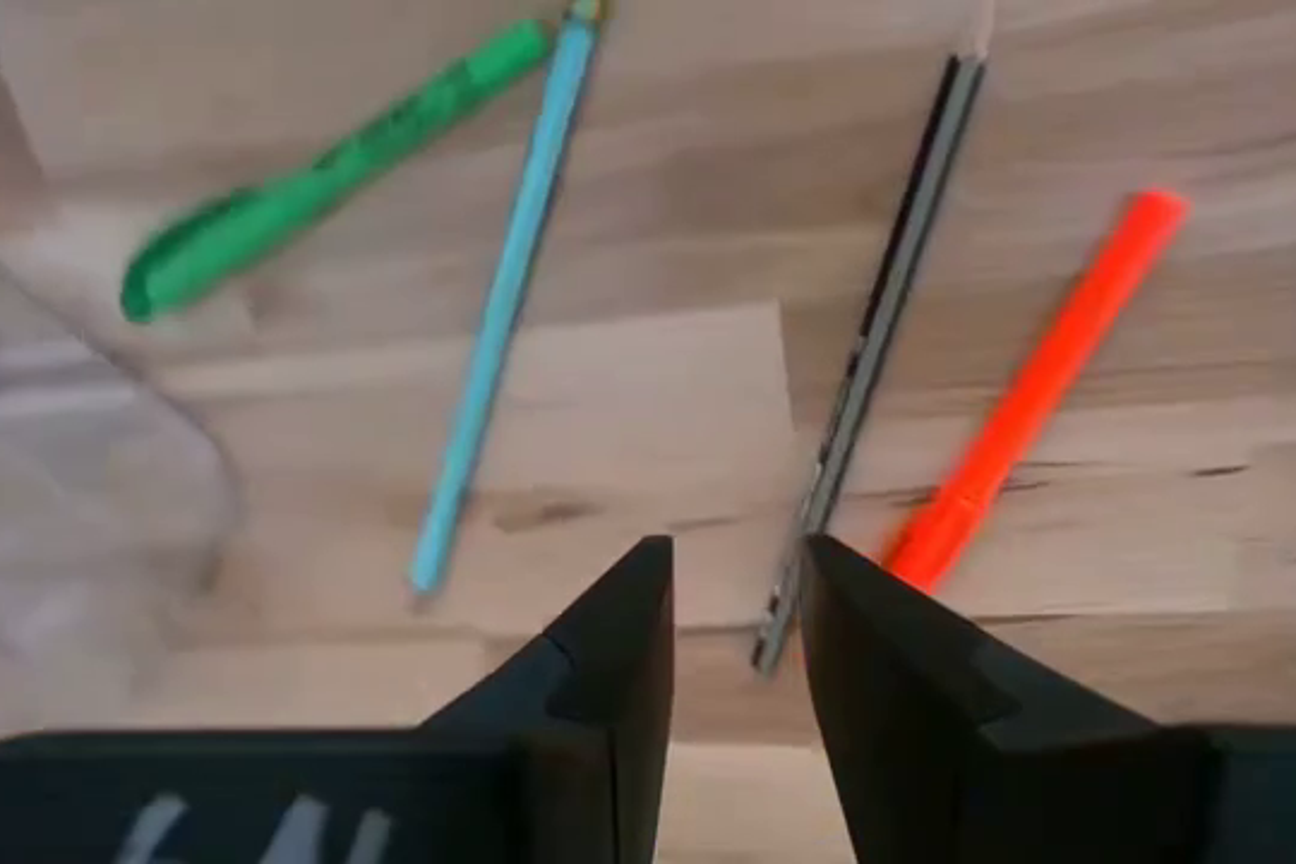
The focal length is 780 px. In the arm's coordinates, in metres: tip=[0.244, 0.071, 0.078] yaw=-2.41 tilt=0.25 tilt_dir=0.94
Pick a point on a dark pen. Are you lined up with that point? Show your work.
Dark pen: pixel (874, 361)
Spot straight below the gripper: (806, 365)
Gap right in the image ≈ 0.016 m
Gap up in the image ≈ 0.003 m
Image right, in the arm's axes = (cos(yaw), sin(yaw)) = (cos(-2.41), sin(-2.41)) = (-0.744, -0.668)
Image up, in the arm's axes = (-sin(yaw), cos(yaw)) = (0.668, -0.744)
Move = gap right * image right + gap up * image up = 0.016 * (-0.744, -0.668) + 0.003 * (0.668, -0.744) = (-0.010, -0.013) m
New position = tip + move = (0.244, 0.071) + (-0.010, -0.013) = (0.234, 0.058) m
Length of the move = sqrt((-0.010)^2 + (-0.013)^2) = 0.016 m
Lined up (within 0.02 m)? 0.016 < 0.02, so yes
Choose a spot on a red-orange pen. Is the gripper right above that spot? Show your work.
Red-orange pen: pixel (1030, 394)
Spot straight below the gripper: (806, 365)
Gap right in the image ≈ 0.052 m
Gap up in the image ≈ -0.002 m
Image right, in the arm's axes = (cos(yaw), sin(yaw)) = (cos(-2.41), sin(-2.41)) = (-0.744, -0.668)
Image up, in the arm's axes = (-sin(yaw), cos(yaw)) = (0.668, -0.744)
Move = gap right * image right + gap up * image up = 0.052 * (-0.744, -0.668) + (-0.002) * (0.668, -0.744) = (-0.040, -0.033) m
New position = tip + move = (0.244, 0.071) + (-0.040, -0.033) = (0.204, 0.038) m
Length of the move = sqrt((-0.040)^2 + (-0.033)^2) = 0.052 m
Lined up (within 0.02 m)? 0.052 >= 0.02, so no
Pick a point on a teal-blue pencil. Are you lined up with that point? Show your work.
Teal-blue pencil: pixel (500, 303)
Spot straight below the gripper: (806, 365)
Gap right in the image ≈ -0.076 m
Gap up in the image ≈ 0.013 m
Image right, in the arm's axes = (cos(yaw), sin(yaw)) = (cos(-2.41), sin(-2.41)) = (-0.744, -0.668)
Image up, in the arm's axes = (-sin(yaw), cos(yaw)) = (0.668, -0.744)
Move = gap right * image right + gap up * image up = -0.076 * (-0.744, -0.668) + 0.013 * (0.668, -0.744) = (0.065, 0.041) m
New position = tip + move = (0.244, 0.071) + (0.065, 0.041) = (0.309, 0.112) m
Length of the move = sqrt(0.065^2 + 0.041^2) = 0.077 m
Lined up (within 0.02 m)? 0.077 >= 0.02, so no
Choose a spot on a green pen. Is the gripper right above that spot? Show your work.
Green pen: pixel (334, 164)
Spot straight below the gripper: (806, 365)
Gap right in the image ≈ -0.116 m
Gap up in the image ≈ 0.045 m
Image right, in the arm's axes = (cos(yaw), sin(yaw)) = (cos(-2.41), sin(-2.41)) = (-0.744, -0.668)
Image up, in the arm's axes = (-sin(yaw), cos(yaw)) = (0.668, -0.744)
Move = gap right * image right + gap up * image up = -0.116 * (-0.744, -0.668) + 0.045 * (0.668, -0.744) = (0.116, 0.044) m
New position = tip + move = (0.244, 0.071) + (0.116, 0.044) = (0.360, 0.115) m
Length of the move = sqrt(0.116^2 + 0.044^2) = 0.124 m
Lined up (within 0.02 m)? 0.124 >= 0.02, so no
